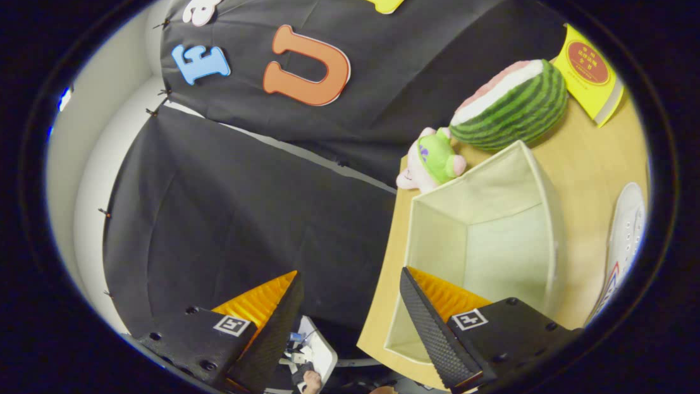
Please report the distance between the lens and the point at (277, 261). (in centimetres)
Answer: 67.1 centimetres from the camera.
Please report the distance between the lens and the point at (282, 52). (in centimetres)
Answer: 42.6 centimetres from the camera.
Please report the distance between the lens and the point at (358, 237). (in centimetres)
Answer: 83.3 centimetres from the camera.
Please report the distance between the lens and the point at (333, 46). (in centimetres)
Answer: 39.6 centimetres from the camera.
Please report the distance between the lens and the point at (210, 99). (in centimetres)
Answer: 63.4 centimetres from the camera.
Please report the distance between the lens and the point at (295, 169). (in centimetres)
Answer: 81.7 centimetres from the camera.
